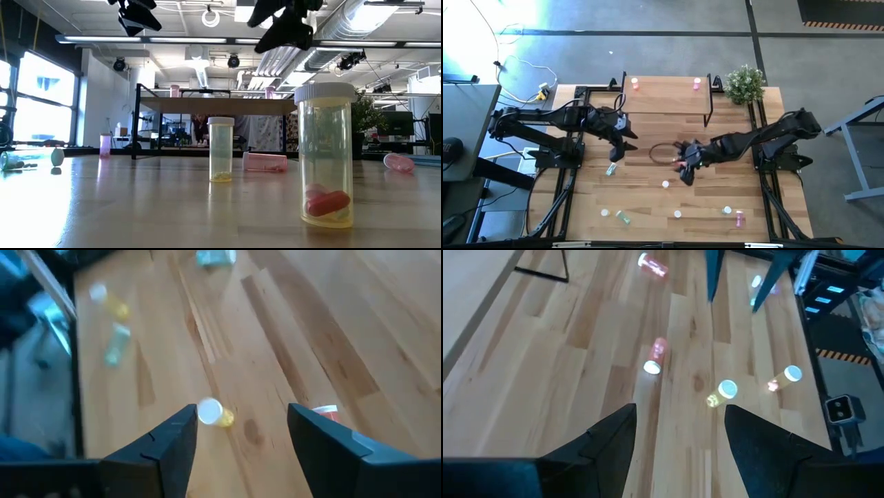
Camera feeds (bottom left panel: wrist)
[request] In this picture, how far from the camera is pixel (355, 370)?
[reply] 26.2 cm
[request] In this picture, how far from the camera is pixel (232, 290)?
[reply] 34.8 cm
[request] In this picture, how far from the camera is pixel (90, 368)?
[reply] 38.6 cm
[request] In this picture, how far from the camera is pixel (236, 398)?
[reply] 29.3 cm
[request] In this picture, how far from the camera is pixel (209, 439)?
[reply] 28.7 cm
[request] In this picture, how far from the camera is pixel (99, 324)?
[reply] 41.3 cm
